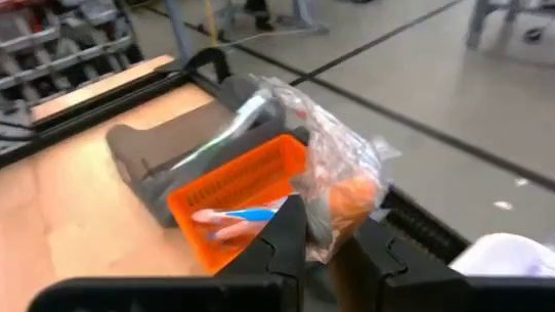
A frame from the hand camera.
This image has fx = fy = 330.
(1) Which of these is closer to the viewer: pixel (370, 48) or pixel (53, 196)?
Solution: Pixel (53, 196)
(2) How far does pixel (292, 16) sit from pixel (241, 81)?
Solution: 2880 mm
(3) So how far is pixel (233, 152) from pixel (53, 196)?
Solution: 274 mm
